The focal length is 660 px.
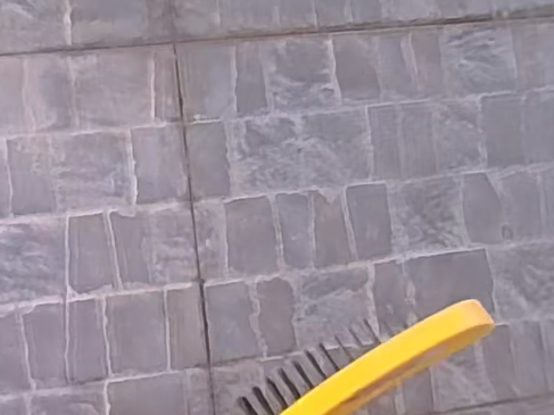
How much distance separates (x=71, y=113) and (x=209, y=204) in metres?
0.12

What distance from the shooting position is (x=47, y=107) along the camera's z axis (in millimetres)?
462

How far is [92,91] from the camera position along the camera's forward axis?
18.46 inches

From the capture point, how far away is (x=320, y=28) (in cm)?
50.9

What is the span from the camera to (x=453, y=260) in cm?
52.7

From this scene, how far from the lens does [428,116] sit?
1.728ft

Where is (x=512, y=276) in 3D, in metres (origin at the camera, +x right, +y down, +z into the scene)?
(0.183, 0.054, 0.539)

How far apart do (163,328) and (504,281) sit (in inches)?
10.61

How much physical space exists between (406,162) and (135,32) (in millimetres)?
230

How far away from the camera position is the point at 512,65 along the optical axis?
1.791ft

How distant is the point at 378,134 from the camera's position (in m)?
0.52

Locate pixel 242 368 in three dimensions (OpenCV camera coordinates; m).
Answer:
(-0.027, 0.118, 0.486)

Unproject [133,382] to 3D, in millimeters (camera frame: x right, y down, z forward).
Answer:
(-104, 125, 469)

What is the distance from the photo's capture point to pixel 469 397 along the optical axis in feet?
1.72

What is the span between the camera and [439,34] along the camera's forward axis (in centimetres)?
53.2
